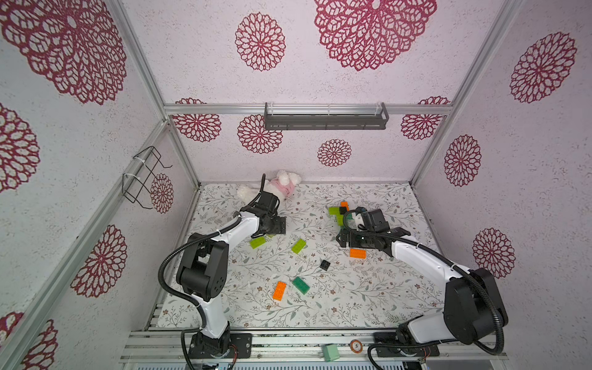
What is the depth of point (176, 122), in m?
1.001
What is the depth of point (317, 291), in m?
0.872
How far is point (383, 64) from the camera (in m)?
0.832
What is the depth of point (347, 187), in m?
1.231
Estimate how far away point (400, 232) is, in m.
0.642
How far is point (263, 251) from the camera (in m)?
0.983
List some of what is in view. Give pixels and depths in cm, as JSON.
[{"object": "orange lego brick", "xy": [278, 293], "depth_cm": 85.6}, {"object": "black lego block", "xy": [325, 265], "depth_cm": 92.2}, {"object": "dark green lego brick", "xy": [300, 284], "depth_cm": 87.7}]
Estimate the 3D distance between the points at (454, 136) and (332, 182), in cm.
57.2
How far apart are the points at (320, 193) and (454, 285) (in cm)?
80.1
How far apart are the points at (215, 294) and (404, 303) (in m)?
0.690
